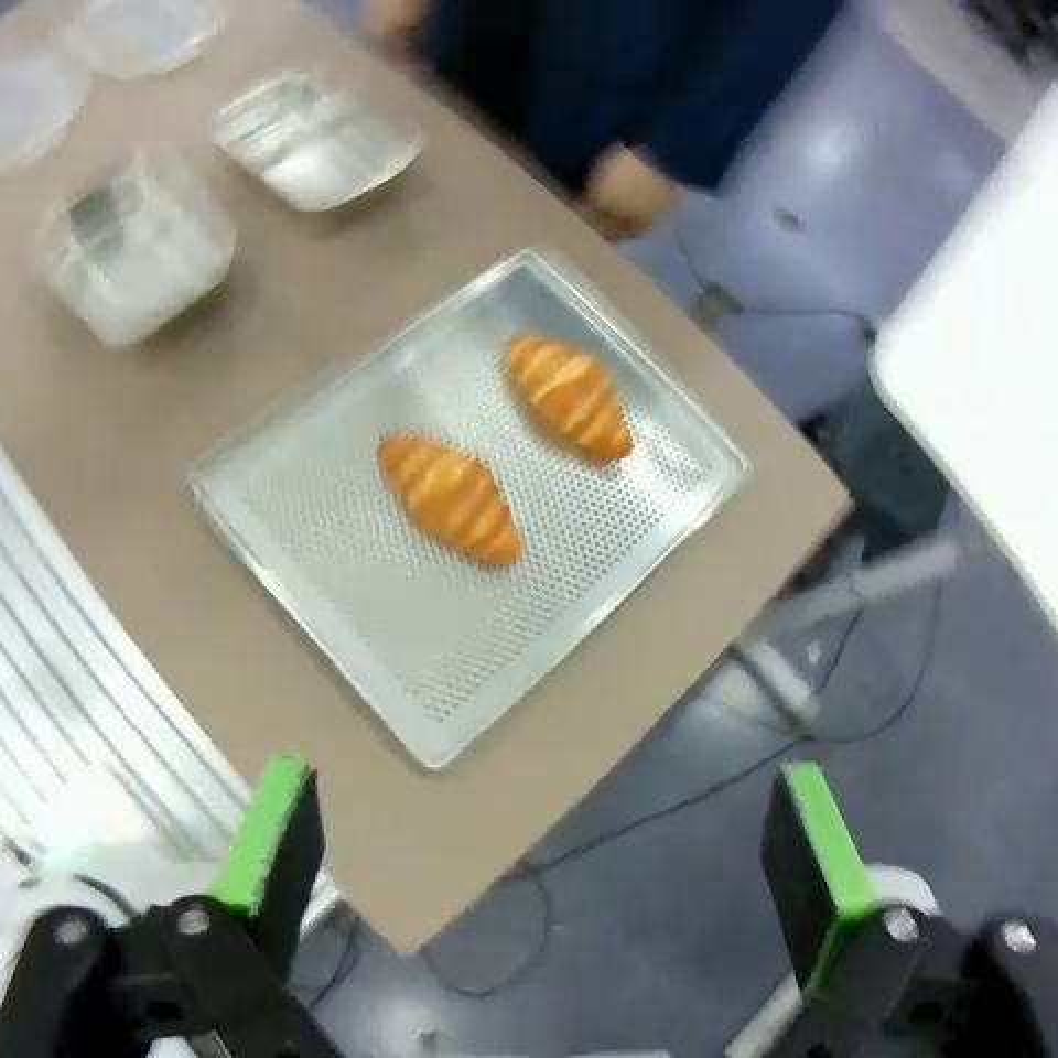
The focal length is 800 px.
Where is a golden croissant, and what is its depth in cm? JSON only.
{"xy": [446, 490], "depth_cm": 61.8}
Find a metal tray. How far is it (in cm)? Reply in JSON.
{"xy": [441, 640], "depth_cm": 63.0}
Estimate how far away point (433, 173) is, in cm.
75.9
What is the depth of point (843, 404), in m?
1.468
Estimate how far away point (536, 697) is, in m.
0.639
